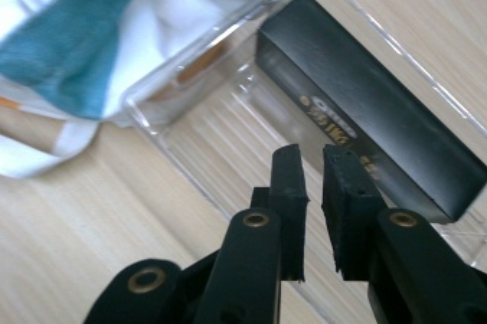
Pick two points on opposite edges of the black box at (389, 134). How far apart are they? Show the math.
Real span ≈ 18.3 cm
Opposite edges: (270, 17), (465, 209)
Apparent span = √((465 - 270)² + (209 - 17)²) = 274 px
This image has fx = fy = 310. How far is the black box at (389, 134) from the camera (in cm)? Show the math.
Depth = focal length × real span / apparent span = 310 × 18.3 / 274 = 20.7 cm
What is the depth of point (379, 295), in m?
0.07
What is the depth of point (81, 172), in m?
0.23
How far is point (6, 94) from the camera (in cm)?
17.8
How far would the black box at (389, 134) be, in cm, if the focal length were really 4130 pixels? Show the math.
Depth = focal length × real span / apparent span = 4130 × 18.3 / 274 = 275.8 cm
